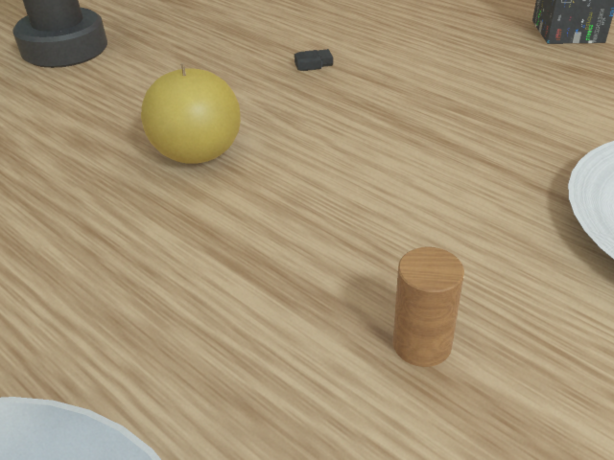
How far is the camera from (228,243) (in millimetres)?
481

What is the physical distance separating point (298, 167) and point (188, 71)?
0.120 metres

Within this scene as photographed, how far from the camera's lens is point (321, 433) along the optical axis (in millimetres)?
355

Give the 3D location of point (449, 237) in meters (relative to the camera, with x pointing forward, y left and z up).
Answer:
(0.476, -0.107, -0.005)

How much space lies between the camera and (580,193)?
19.00 inches

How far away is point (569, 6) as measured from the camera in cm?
69.9

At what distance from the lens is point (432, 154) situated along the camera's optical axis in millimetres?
562

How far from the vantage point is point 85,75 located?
701mm

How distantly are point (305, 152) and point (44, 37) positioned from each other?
332mm

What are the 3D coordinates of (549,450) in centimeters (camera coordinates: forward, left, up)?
(33.9, -13.1, -12.0)

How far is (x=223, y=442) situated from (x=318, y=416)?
0.179 feet

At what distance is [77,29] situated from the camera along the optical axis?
27.92 inches

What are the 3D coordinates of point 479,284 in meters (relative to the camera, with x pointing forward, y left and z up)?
(0.437, -0.119, -0.038)

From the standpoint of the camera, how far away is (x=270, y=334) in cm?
41.1

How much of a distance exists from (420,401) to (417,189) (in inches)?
8.14

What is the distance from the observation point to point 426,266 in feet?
1.172
